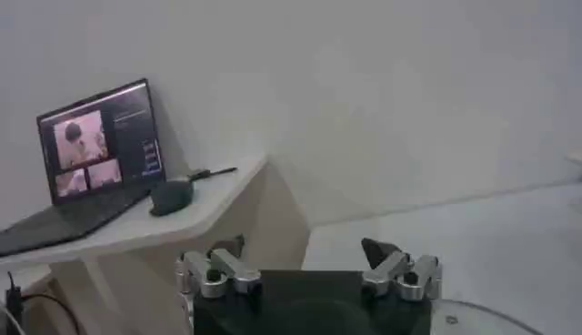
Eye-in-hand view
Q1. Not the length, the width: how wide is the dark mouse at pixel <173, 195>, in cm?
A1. 5.9

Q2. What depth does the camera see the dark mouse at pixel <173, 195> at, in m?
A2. 0.460

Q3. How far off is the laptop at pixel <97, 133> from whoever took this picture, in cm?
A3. 72.1

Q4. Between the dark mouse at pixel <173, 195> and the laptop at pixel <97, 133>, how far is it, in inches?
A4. 16.0

